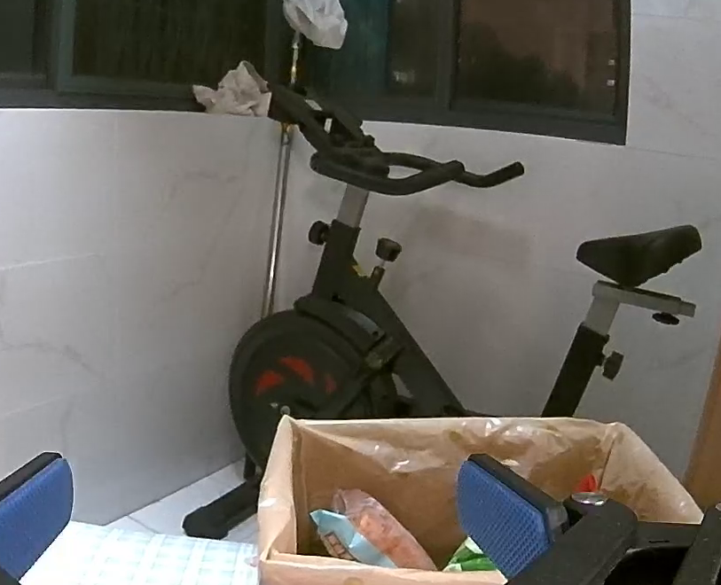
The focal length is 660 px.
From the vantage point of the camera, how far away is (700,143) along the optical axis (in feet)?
4.134

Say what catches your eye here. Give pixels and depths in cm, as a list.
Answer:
- checked tablecloth [152,580]: 62.2 cm
- exercise bike [392,345]: 143.3 cm

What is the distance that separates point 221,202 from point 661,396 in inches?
46.05

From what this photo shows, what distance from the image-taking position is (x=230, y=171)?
5.468 ft

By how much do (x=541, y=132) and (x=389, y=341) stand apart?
2.036 feet

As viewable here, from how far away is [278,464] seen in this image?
17.94 inches

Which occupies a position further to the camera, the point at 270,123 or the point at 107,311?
the point at 270,123

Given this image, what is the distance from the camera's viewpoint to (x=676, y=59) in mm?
1255

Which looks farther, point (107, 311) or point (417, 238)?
point (417, 238)

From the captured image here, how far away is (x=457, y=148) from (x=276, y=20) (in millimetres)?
696

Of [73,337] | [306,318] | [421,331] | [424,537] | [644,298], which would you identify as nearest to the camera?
[424,537]

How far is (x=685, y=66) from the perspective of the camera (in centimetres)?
124.6

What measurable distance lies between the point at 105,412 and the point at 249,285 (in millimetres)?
553

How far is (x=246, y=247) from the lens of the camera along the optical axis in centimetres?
175.7

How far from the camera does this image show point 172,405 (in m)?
1.603

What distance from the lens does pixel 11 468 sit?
1.211 m

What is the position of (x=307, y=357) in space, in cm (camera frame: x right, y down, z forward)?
(-12.2, 15.0, 152.3)

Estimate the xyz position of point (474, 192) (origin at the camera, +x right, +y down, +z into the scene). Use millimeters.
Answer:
(279, -238, 1570)
